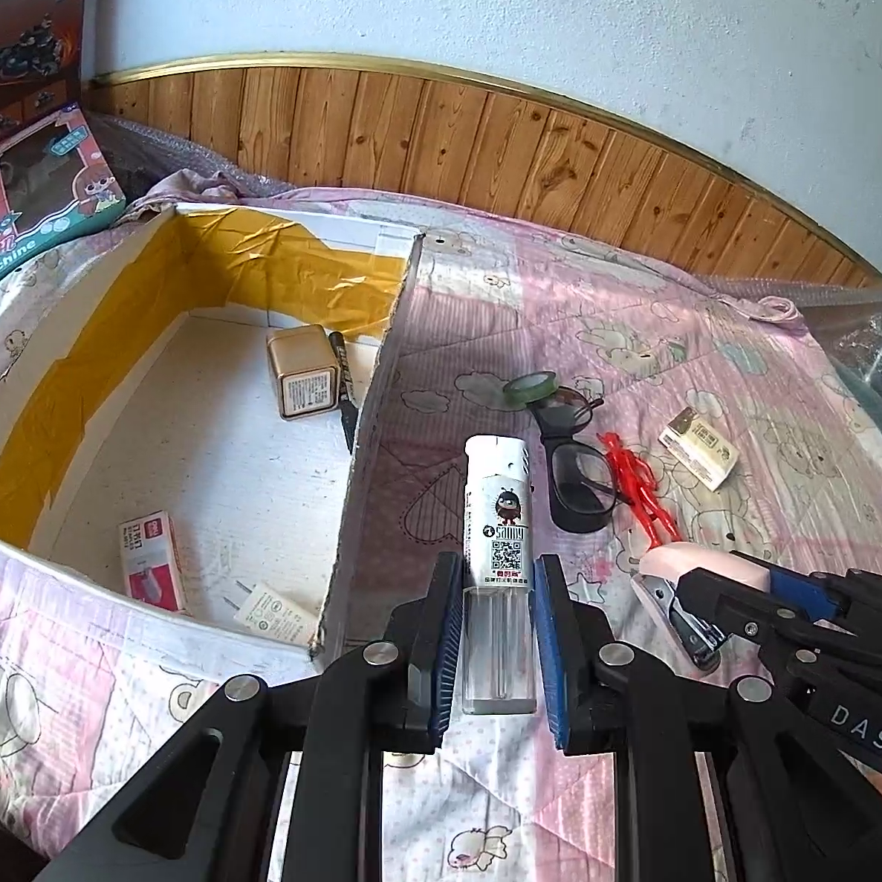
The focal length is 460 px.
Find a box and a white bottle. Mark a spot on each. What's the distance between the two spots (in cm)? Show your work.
Box: pixel (152, 579), depth ≈ 19.9 cm
White bottle: pixel (498, 562), depth ≈ 11.8 cm
Offset across the image ≈ 20.3 cm
Depth offset = 19.9 − 11.8 = 8.1 cm
Distance = √(offset across the image² + depth offset²) = √(20.3² + 8.1²) = 21.9 cm
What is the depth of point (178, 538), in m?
0.235
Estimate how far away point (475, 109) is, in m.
0.512
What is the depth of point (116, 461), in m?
0.247
